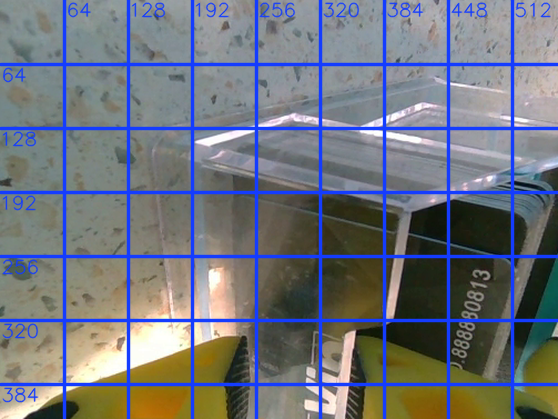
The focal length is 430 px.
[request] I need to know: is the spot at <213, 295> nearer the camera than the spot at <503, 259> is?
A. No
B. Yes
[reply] A
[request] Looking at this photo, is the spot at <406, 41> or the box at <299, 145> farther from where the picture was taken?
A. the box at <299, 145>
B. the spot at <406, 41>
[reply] B
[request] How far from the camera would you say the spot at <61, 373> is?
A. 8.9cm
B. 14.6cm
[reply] A
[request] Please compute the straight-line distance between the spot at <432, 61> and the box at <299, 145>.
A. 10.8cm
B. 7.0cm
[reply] B
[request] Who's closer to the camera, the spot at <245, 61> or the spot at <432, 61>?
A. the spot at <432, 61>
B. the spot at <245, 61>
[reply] B
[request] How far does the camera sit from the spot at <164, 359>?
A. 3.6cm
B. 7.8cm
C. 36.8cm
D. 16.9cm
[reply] B
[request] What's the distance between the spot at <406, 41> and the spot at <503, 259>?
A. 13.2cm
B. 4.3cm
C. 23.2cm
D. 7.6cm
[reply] D
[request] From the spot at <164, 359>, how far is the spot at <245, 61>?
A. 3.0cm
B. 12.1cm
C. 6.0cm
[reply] C
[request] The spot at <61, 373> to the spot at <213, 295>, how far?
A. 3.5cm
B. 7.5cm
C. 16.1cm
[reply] A
